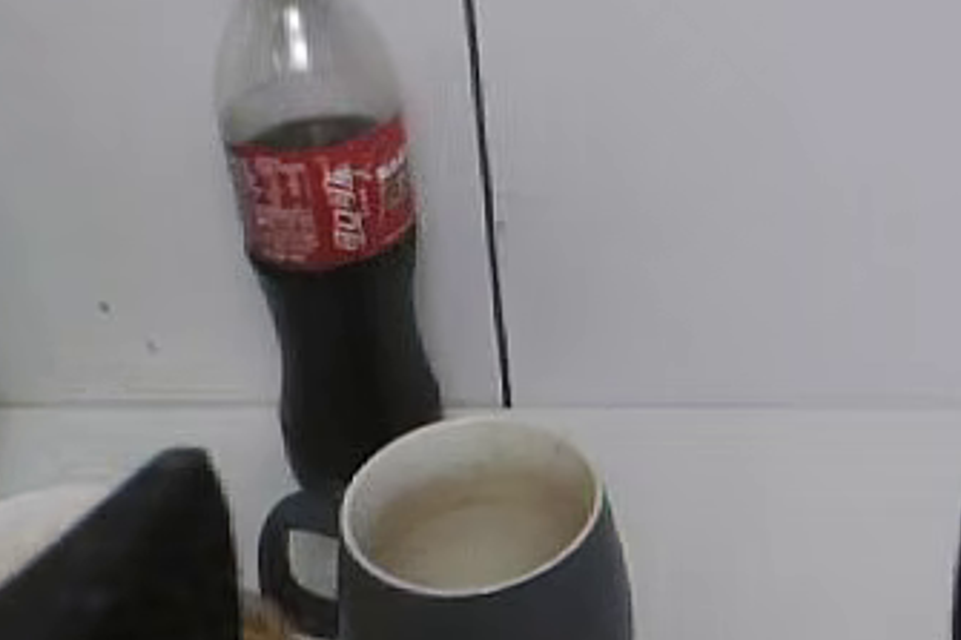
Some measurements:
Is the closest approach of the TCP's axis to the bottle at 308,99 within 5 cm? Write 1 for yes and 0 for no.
0

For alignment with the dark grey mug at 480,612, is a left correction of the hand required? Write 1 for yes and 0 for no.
1

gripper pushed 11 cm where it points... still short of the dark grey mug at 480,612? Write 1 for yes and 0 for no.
1

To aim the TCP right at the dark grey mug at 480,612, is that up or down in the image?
Down.

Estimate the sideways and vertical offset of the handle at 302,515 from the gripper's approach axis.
9.4 cm left and 19.5 cm down.

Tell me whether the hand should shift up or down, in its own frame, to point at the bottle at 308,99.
Down.

